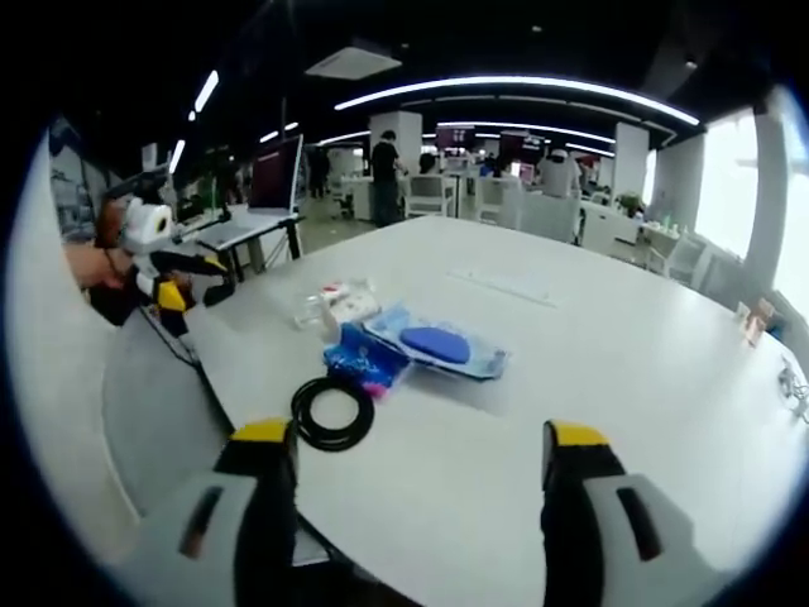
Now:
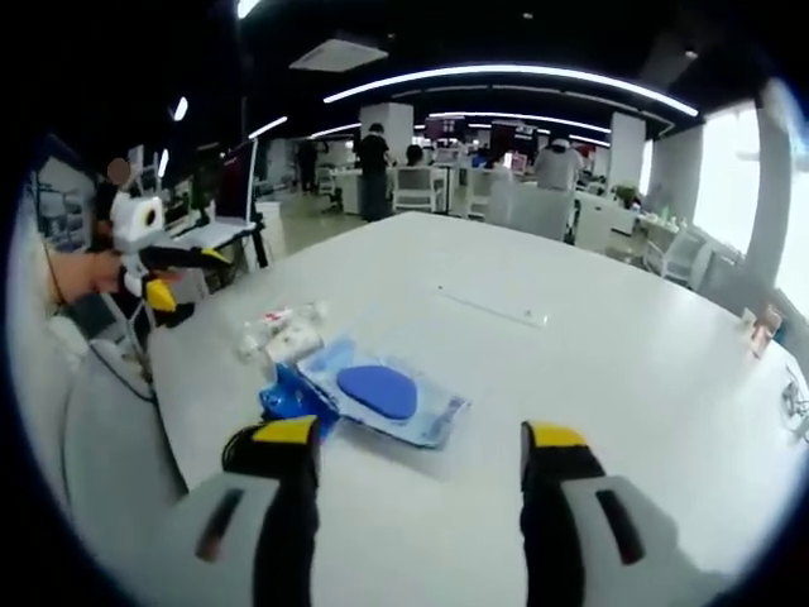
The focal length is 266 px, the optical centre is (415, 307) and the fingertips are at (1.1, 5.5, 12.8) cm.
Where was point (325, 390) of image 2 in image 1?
[393, 342]
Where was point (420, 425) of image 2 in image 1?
[477, 366]
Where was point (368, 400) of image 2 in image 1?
[430, 349]
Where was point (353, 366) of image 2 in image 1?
[410, 327]
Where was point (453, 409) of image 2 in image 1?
[499, 357]
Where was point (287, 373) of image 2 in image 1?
[353, 332]
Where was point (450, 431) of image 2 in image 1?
[502, 370]
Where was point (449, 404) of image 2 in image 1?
[495, 354]
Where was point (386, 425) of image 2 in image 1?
[450, 365]
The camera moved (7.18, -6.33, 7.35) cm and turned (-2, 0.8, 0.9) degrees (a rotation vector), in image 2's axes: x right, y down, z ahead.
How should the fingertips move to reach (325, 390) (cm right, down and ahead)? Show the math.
Same point in image 1: (393, 342)
Lens distortion: too large to triangulate
Estimated depth ~ 29.5 cm
Right of the camera ~ -10.8 cm
Down from the camera ~ 9.9 cm
From the fingertips = (right, down, depth) - fingertips = (-10.8, 9.9, 29.5) - (1.1, 5.5, 12.8) = (-11.9, 4.4, 16.7) cm
Between the fingers? no
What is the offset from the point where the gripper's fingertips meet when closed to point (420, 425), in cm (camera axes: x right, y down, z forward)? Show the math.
Same point in image 1: (477, 366)
Lens distortion: too large to triangulate
Estimated depth ~ 26.3 cm
Right of the camera ~ 0.5 cm
Down from the camera ~ 12.6 cm
From the fingertips = (right, down, depth) - fingertips = (0.5, 12.6, 26.3) - (1.1, 5.5, 12.8) = (-0.6, 7.1, 13.5) cm
Between the fingers? no
